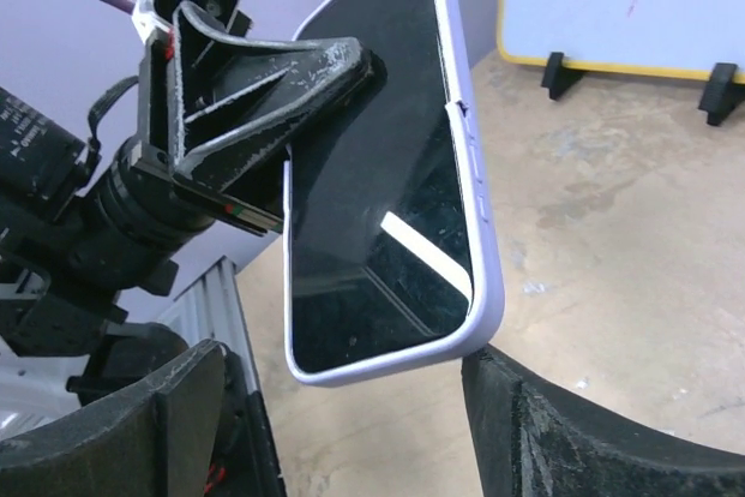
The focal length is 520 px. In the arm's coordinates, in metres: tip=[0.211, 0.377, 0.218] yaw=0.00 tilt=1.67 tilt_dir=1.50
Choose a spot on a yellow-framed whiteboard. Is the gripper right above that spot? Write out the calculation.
Yellow-framed whiteboard: pixel (625, 36)
Going straight down, the gripper lands at: (344, 351)
Offset right in the picture ≈ 0.165 m
Offset up in the picture ≈ 0.340 m
Picture right, in the arm's axes = (cos(yaw), sin(yaw)) = (cos(0.00), sin(0.00)) = (1.000, 0.000)
Picture up, in the arm's axes = (-sin(yaw), cos(yaw)) = (0.000, 1.000)
Move = offset right * picture right + offset up * picture up = 0.165 * (1.000, 0.000) + 0.340 * (0.000, 1.000) = (0.165, 0.340) m
Goal = tip + move = (0.211, 0.377) + (0.165, 0.340) = (0.376, 0.717) m
Distance to move = sqrt(0.165^2 + 0.340^2) = 0.378 m
Lined up (within 0.02 m)? 0.378 >= 0.02, so no
